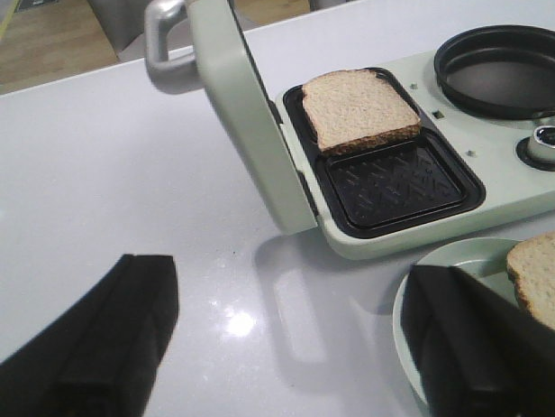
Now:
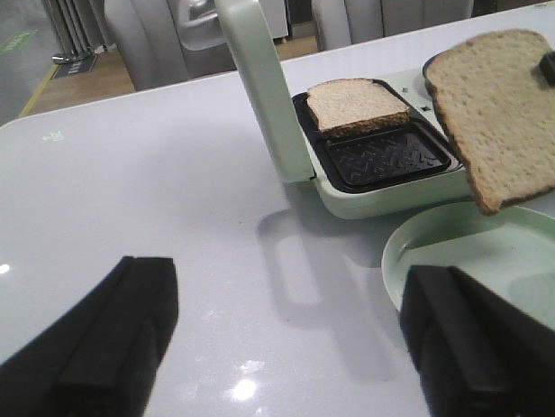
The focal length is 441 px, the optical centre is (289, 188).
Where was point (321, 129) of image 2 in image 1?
[321, 147]
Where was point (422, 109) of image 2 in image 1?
[433, 115]
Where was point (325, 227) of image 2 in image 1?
[328, 258]
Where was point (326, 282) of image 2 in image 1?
[332, 333]
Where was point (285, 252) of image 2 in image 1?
[285, 292]
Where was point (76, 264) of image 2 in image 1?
[57, 304]
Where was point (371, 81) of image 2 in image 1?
[375, 73]
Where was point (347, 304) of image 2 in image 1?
[355, 364]
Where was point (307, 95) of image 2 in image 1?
[303, 94]
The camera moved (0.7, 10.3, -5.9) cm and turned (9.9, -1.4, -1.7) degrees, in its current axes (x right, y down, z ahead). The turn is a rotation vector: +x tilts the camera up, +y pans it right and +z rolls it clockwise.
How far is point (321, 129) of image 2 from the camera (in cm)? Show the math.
In image 1: (321, 147)
Lens distortion: small
With the camera's turn undone = (321, 147) rotated by (-9.9, 1.4, 1.7) degrees = (332, 225)
Shift in y = 225 - 129 = 96 px
Pixels from centre = 225 - 188 = 37 px
Depth = (focal length × move down - pixels from centre × move ahead) / shift = (441 × 10.3 - 37 × (-5.9)) / 96 = (4542.3 - (-218.3)) / 96 = 4760.6 / 96 = 49.6 cm
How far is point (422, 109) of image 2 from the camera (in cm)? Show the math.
In image 1: (433, 115)
Lens distortion: small
With the camera's turn undone = (433, 115) rotated by (-9.9, 1.4, 1.7) degrees = (444, 196)
Shift in y = 196 - 109 = 87 px
Pixels from centre = 196 - 188 = 8 px
Depth = (focal length × move down - pixels from centre × move ahead) / shift = (441 × 10.3 - 8 × (-5.9)) / 87 = (4542.3 - (-47.2)) / 87 = 4589.5 / 87 = 52.8 cm
